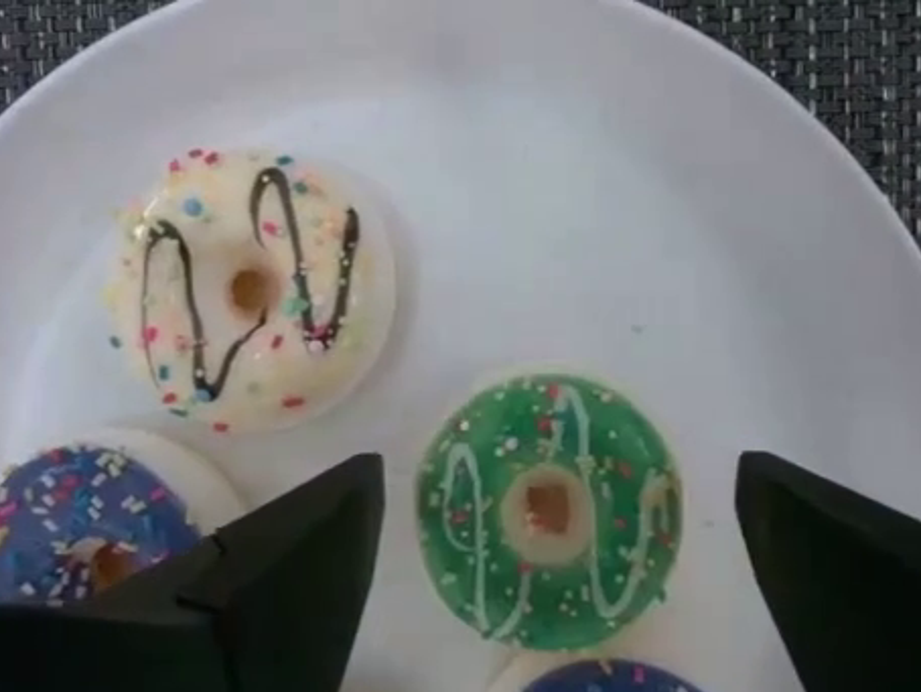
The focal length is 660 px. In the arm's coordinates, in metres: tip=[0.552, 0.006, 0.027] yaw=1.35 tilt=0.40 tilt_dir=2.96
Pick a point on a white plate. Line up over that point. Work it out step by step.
White plate: at (786, 242)
Spot straight below the gripper: (566, 486)
Gap right in the image ≈ 0.040 m
Gap up in the image ≈ 0.042 m
Image right, in the arm's axes = (cos(yaw), sin(yaw)) = (cos(1.35), sin(1.35)) = (0.219, 0.976)
Image up, in the arm's axes = (-sin(yaw), cos(yaw)) = (-0.976, 0.219)
Move = gap right × image right + gap up × image up = 0.040 × (0.219, 0.976) + 0.042 × (-0.976, 0.219) = (-0.032, 0.048) m
Goal = tip + move = (0.552, 0.006) + (-0.032, 0.048) = (0.520, 0.054) m
Distance to move = √((-0.032)² + 0.048²) = 0.058 m
Lined up to begin with (within 0.02 m)? 0.058 ≥ 0.02, so no
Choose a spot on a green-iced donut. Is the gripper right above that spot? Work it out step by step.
Green-iced donut: at (548, 506)
Spot straight below the gripper: (566, 486)
Gap right in the image ≈ -0.003 m
Gap up in the image ≈ -0.004 m
Image right, in the arm's axes = (cos(yaw), sin(yaw)) = (cos(1.35), sin(1.35)) = (0.219, 0.976)
Image up, in the arm's axes = (-sin(yaw), cos(yaw)) = (-0.976, 0.219)
Move = gap right × image right + gap up × image up = -0.003 × (0.219, 0.976) + (-0.004) × (-0.976, 0.219) = (0.003, -0.004) m
Goal = tip + move = (0.552, 0.006) + (0.003, -0.004) = (0.555, 0.002) m
Distance to move = √(0.003² + (-0.004)²) = 0.005 m
Lined up (within 0.02 m)? 0.005 < 0.02, so yes
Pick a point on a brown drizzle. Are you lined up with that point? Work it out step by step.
Brown drizzle: at (341, 281)
Spot straight below the gripper: (566, 486)
Gap right in the image ≈ -0.037 m
Gap up in the image ≈ 0.034 m
Image right, in the arm's axes = (cos(yaw), sin(yaw)) = (cos(1.35), sin(1.35)) = (0.219, 0.976)
Image up, in the arm's axes = (-sin(yaw), cos(yaw)) = (-0.976, 0.219)
Move = gap right × image right + gap up × image up = -0.037 × (0.219, 0.976) + 0.034 × (-0.976, 0.219) = (-0.041, -0.029) m
Goal = tip + move = (0.552, 0.006) + (-0.041, -0.029) = (0.511, -0.023) m
Distance to move = √((-0.041)² + (-0.029)²) = 0.050 m
Lined up (within 0.02 m)? 0.050 ≥ 0.02, so no
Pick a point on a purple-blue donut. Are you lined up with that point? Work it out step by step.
Purple-blue donut: at (72, 538)
Spot straight below the gripper: (566, 486)
Gap right in the image ≈ -0.085 m
Gap up in the image ≈ -0.010 m
Image right, in the arm's axes = (cos(yaw), sin(yaw)) = (cos(1.35), sin(1.35)) = (0.219, 0.976)
Image up, in the arm's axes = (-sin(yaw), cos(yaw)) = (-0.976, 0.219)
Move = gap right × image right + gap up × image up = -0.085 × (0.219, 0.976) + (-0.010) × (-0.976, 0.219) = (-0.009, -0.085) m
Goal = tip + move = (0.552, 0.006) + (-0.009, -0.085) = (0.543, -0.079) m
Distance to move = √((-0.009)² + (-0.085)²) = 0.085 m
Lined up (within 0.02 m)? 0.085 ≥ 0.02, so no
